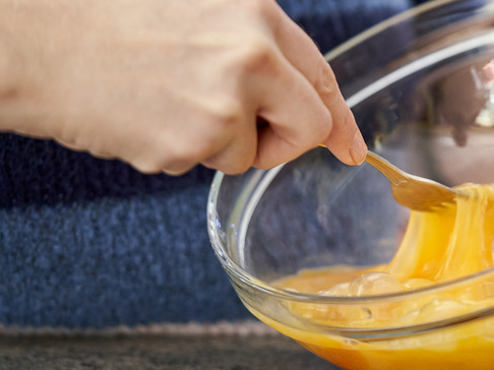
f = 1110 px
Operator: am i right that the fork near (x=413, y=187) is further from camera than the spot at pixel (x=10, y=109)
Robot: Yes.
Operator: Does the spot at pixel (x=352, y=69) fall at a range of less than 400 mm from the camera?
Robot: No.
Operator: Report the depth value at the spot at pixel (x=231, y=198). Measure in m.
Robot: 0.566 m.
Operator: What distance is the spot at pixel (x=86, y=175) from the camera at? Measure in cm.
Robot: 60.8 cm.
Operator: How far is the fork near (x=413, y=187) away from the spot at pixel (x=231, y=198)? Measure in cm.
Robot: 9.4 cm.
